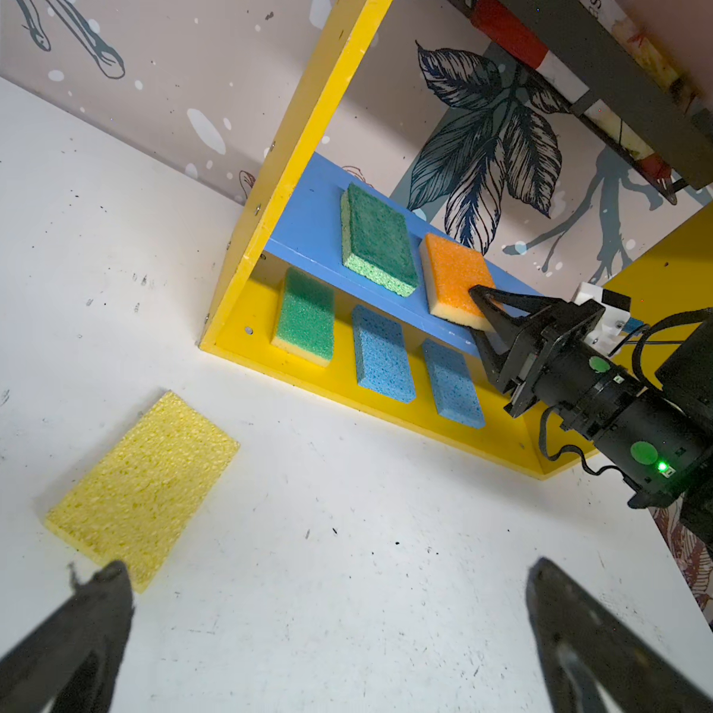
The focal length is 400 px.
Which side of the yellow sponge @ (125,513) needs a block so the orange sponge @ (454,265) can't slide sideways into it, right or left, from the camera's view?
right
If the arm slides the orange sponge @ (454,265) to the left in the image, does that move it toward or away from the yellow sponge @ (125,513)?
toward
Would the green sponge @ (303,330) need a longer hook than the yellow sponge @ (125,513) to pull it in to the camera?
yes
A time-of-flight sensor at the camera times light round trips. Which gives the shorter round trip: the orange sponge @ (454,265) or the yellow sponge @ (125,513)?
the yellow sponge
